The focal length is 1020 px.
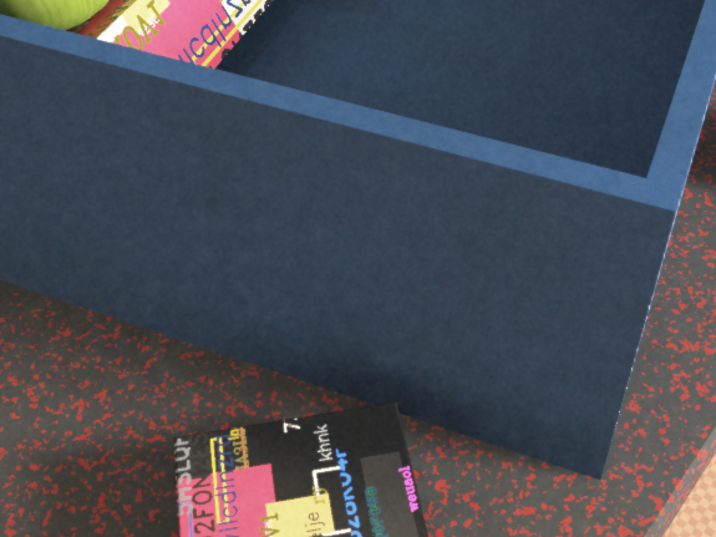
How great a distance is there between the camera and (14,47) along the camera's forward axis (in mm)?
291

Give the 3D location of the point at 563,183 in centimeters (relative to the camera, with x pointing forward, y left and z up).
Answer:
(24.4, -5.0, 2.0)

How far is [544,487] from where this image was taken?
1.063 feet

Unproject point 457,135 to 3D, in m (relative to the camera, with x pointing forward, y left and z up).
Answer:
(0.256, -0.025, 0.034)

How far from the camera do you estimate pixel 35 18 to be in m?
0.40

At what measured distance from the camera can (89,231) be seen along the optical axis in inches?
13.45

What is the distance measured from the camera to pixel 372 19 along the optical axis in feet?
1.62

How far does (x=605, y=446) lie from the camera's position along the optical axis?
0.31m

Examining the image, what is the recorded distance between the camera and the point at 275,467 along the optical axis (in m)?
0.30

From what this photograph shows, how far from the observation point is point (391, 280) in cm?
29.7

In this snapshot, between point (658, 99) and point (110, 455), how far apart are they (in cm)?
27.7

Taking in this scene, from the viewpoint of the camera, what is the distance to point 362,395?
1.134 feet

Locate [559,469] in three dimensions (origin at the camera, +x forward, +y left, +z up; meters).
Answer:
(0.328, -0.065, -0.064)
